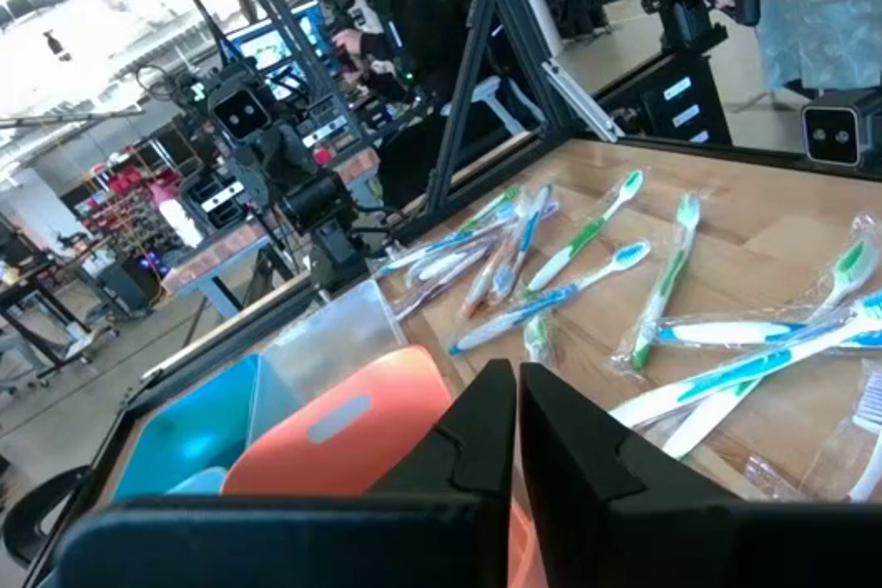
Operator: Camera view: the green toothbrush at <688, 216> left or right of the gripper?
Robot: right
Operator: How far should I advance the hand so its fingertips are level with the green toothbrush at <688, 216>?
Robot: roughly 0.341 metres
